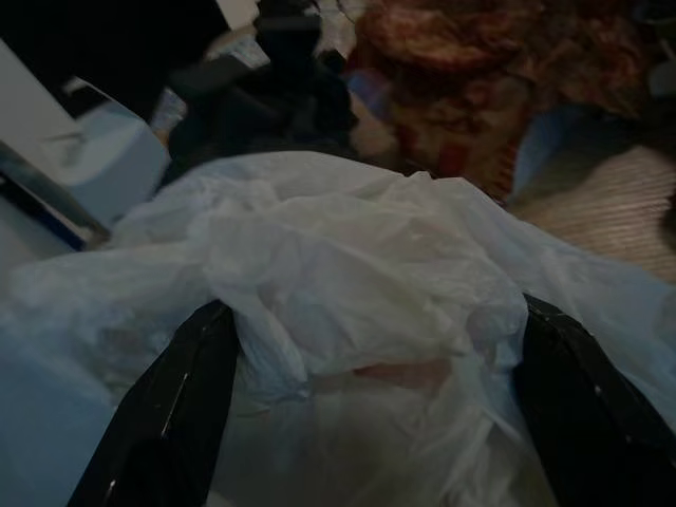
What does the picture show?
A crumpled, translucent white plastic bag sits between two black gripper fingers, with clutter behind it.
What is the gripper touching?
A white plastic bag
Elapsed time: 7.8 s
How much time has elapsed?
7.8 s
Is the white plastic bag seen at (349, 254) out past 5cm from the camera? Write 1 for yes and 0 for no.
1
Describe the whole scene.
The scene is dim, with a thin, whitish plastic bag filling the foreground between two dark gripper fingers. Behind it are a blurry black object, a crinkled reddish-brown item and a beige ribbed surface. A pale, box-like object is at the left.
